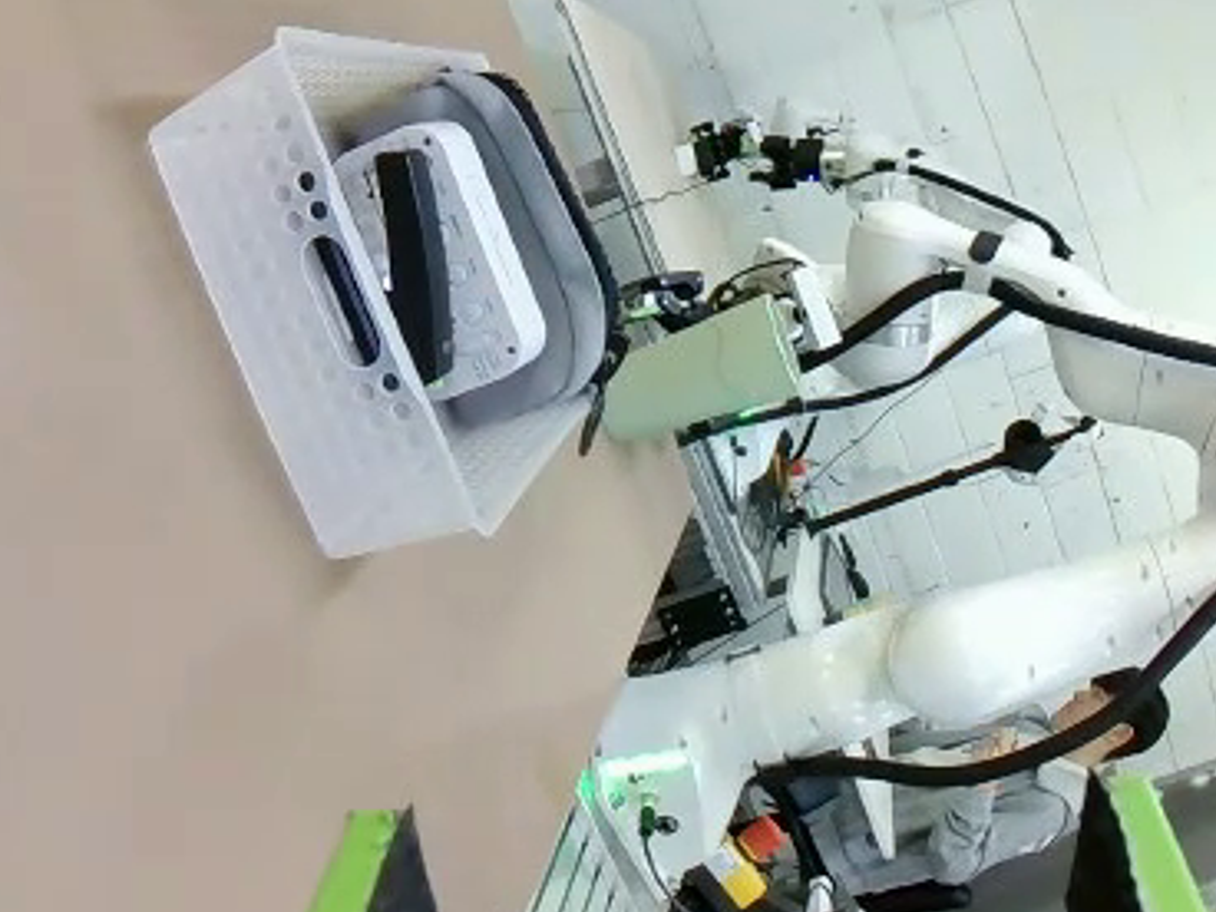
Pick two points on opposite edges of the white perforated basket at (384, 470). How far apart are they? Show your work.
Real size ≈ 20.9 cm
Opposite edges: (296, 29), (441, 534)
Apparent size = √((441 - 296)² + (534 - 29)²) = 525 px
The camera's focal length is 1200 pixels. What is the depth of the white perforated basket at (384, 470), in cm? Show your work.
Distance from the camera = focal length · real size / apparent size = 1200 · 20.9 / 525 = 47.8 cm
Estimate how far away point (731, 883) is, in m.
1.13
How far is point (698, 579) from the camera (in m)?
2.28
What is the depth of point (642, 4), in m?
3.44
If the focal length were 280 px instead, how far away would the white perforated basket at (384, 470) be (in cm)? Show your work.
Distance from the camera = focal length · real size / apparent size = 280 · 20.9 / 525 = 11.1 cm
